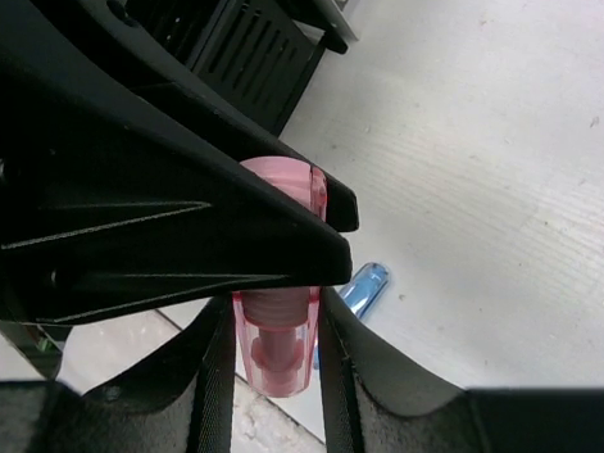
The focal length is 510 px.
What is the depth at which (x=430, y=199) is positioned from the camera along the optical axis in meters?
0.347

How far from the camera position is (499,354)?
312 mm

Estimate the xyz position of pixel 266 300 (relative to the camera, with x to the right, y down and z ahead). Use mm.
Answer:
(-10, 20, 136)

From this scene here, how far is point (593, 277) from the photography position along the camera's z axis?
11.74 inches

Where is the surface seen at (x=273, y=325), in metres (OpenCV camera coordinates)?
(-0.008, 0.028, 0.141)

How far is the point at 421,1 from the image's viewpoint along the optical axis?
37.5 centimetres

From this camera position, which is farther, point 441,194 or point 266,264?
point 441,194

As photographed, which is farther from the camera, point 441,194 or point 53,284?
point 441,194

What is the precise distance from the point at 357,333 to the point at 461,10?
327mm

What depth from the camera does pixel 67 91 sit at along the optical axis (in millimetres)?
94

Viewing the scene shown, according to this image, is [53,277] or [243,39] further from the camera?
[243,39]

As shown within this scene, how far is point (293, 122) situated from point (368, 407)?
35.5 centimetres

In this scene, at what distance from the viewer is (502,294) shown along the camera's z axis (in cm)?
31.7

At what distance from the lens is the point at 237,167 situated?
11.1 centimetres

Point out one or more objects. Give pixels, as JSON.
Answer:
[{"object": "containers", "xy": [210, 12]}]

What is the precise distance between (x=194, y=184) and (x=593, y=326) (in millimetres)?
274

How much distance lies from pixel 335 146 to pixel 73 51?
294mm

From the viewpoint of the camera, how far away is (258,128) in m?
0.128
